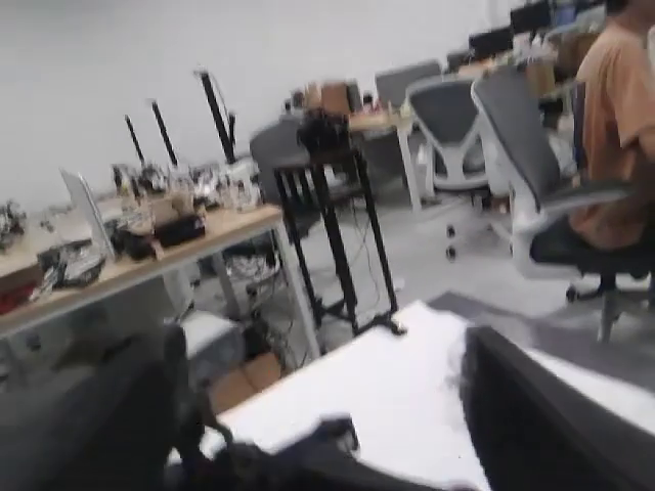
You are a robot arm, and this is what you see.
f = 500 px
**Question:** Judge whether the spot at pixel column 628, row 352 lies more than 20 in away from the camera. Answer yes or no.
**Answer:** yes

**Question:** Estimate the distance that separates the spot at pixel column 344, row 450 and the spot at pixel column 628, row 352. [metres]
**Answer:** 0.554 m

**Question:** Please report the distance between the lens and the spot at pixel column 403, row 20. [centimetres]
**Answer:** 573.3 cm

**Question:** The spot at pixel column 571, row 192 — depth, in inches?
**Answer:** 59.5 in

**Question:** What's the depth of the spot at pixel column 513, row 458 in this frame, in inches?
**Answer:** 3.7 in

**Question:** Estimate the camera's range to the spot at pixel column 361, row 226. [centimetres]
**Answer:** 377.8 cm

